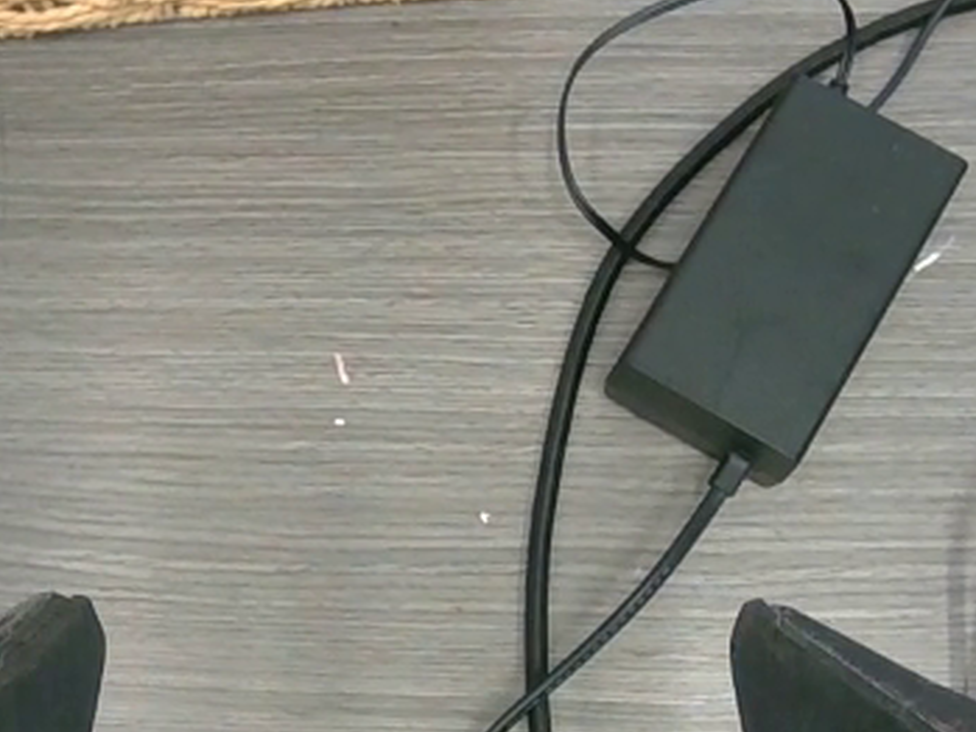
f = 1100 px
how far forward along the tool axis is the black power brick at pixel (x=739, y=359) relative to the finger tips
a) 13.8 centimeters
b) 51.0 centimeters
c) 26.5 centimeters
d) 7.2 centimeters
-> a)
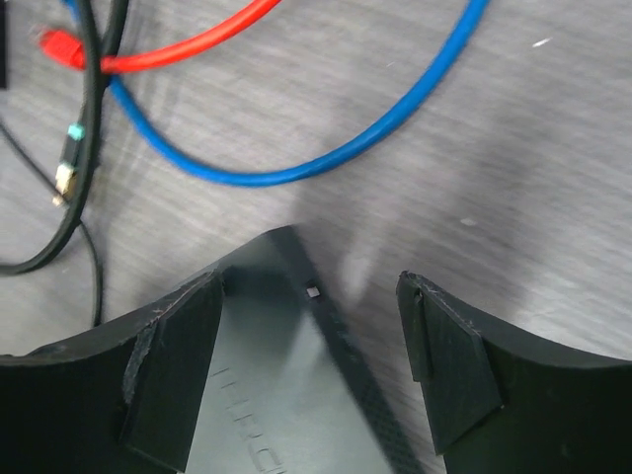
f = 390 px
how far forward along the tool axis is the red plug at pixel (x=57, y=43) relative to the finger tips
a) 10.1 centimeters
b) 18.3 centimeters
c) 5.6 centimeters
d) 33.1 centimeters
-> a)
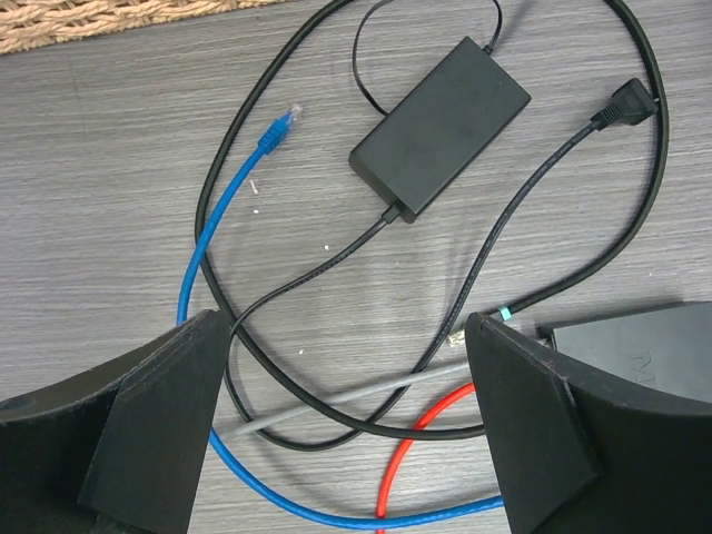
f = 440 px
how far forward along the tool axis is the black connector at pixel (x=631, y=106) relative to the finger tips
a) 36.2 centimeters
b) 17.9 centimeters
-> b)
